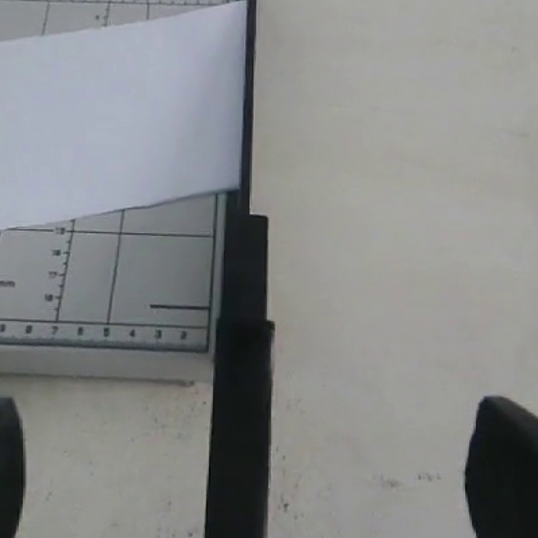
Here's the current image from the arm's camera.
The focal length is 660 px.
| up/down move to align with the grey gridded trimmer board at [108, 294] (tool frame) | down by 1.2 inches |
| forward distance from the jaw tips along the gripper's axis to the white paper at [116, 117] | 8.2 inches |
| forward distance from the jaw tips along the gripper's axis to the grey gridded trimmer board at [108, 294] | 5.6 inches |
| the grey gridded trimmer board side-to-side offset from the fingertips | left by 2.2 inches |
